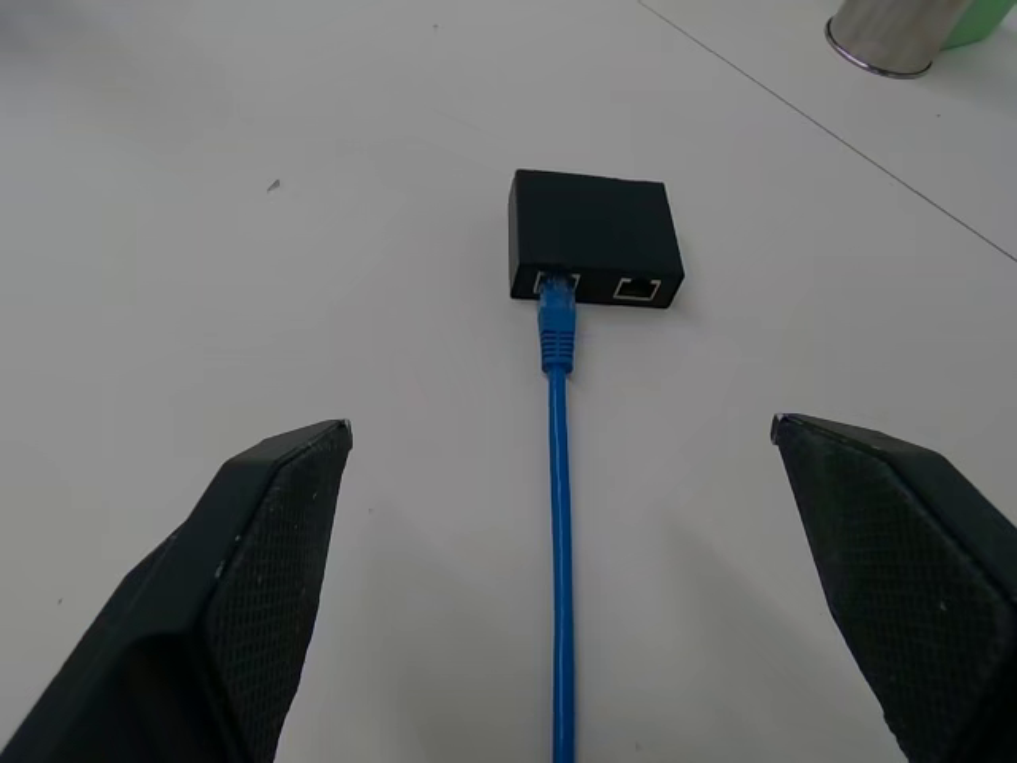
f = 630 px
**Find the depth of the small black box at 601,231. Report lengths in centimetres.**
I'd say 20.8 cm.

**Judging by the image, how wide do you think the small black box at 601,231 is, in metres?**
0.057 m wide.

